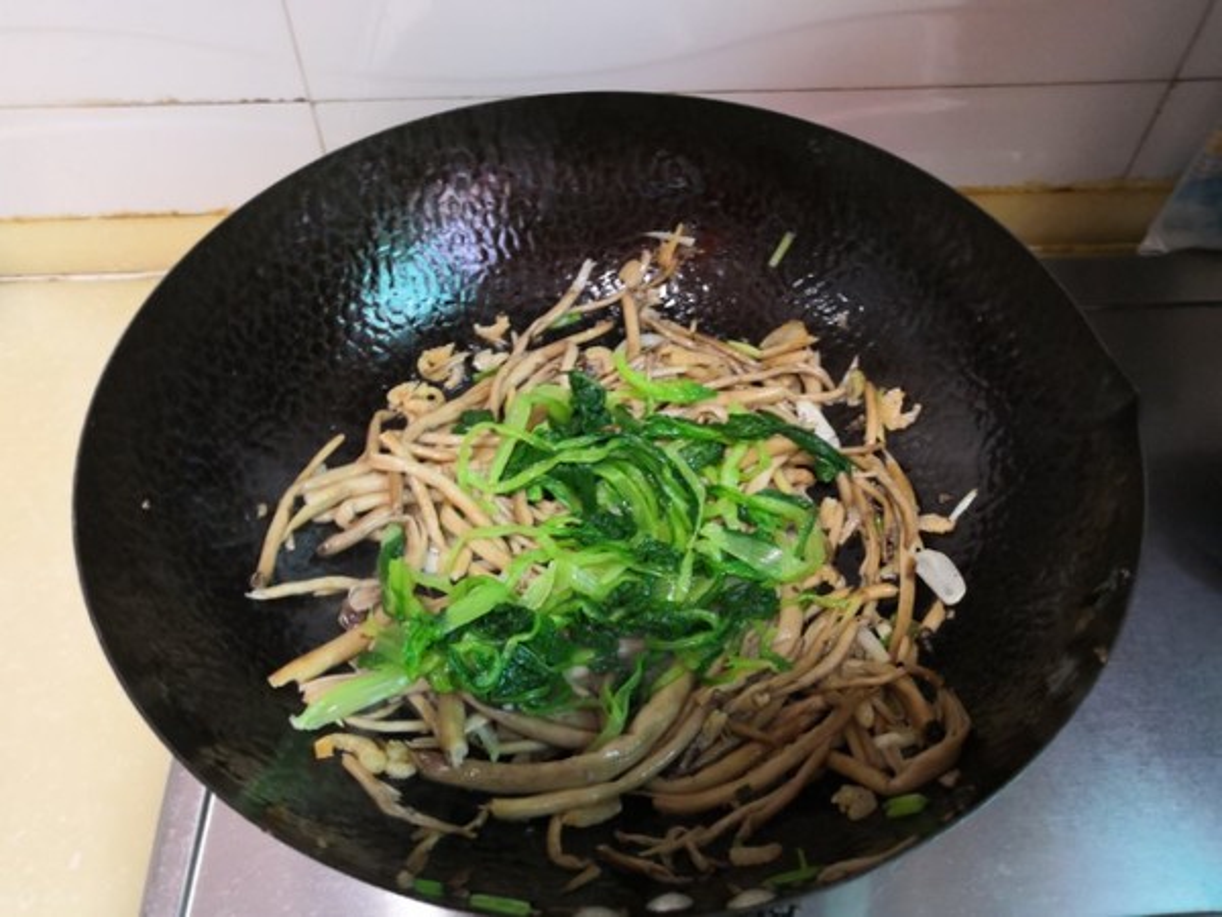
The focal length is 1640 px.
### Measure the width of the stir-fried dish located at (630, 583) from the image. Roughly is fine.
Around 21 cm across.

### Actual length of the green leafy vegetable located at (599, 557), please. Roughly is fine.
It's 19 cm long.

### What depth does the camera see the stir-fried dish located at (630, 583) at? Roughly is fine.
It's roughly 51 cm from the lens.

### Estimate how far from the lens the green leafy vegetable located at (599, 557) is. Roughly is fine.
About 51 cm from the camera.

